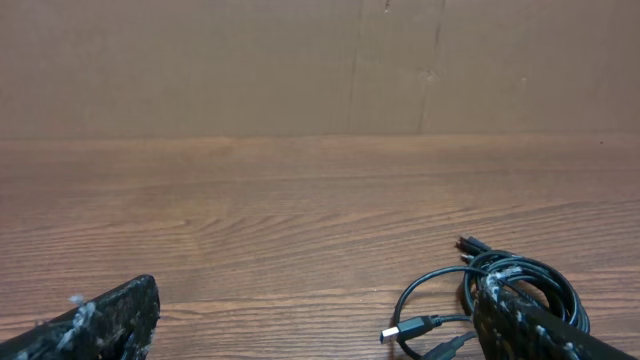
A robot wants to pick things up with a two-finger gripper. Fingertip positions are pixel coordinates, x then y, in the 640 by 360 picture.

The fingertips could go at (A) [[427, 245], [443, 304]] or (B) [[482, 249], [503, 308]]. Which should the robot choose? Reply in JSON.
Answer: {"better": "B", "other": "slips"}

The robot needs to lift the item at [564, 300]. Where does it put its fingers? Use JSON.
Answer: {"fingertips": [[468, 249], [533, 314]]}

